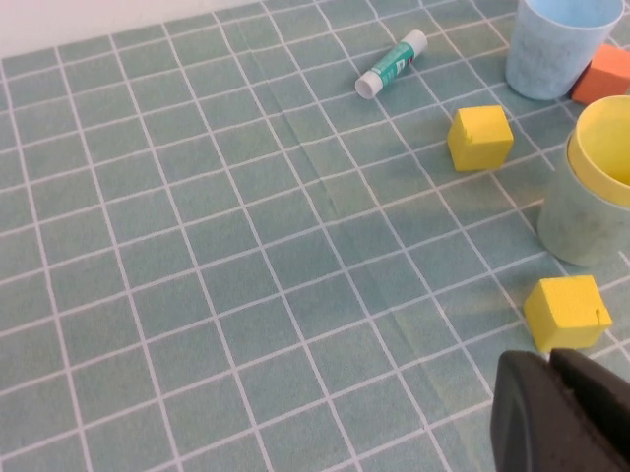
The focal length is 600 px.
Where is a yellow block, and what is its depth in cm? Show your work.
Pixel: (567, 315)
Edge pixels: (525, 317), (607, 309)
Size in the image = √((607 − 525)² + (317 − 309)²) = 82 px
Physical size ≈ 5.0 cm
Depth = focal length × physical size ÷ size in the image = 600 × 5.0 ÷ 82 = 36.6 cm
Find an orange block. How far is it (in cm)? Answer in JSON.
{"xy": [604, 78], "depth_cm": 49.0}
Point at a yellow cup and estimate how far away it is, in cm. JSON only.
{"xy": [598, 151], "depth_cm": 40.0}
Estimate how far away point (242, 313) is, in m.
0.40
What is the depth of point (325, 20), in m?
0.56
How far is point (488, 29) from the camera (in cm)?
56.4
